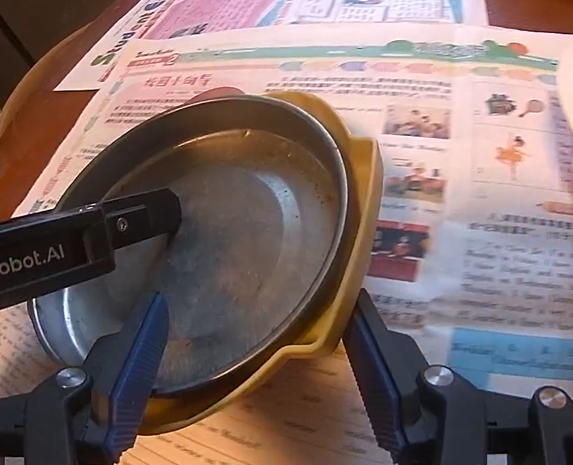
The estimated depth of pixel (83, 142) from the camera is 26.8 cm.
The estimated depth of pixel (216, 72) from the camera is 26.2 cm.
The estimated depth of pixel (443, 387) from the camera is 7.6 cm.
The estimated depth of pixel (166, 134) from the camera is 18.4 cm.
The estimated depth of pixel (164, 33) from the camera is 32.3 cm.
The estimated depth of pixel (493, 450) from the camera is 7.0 cm.
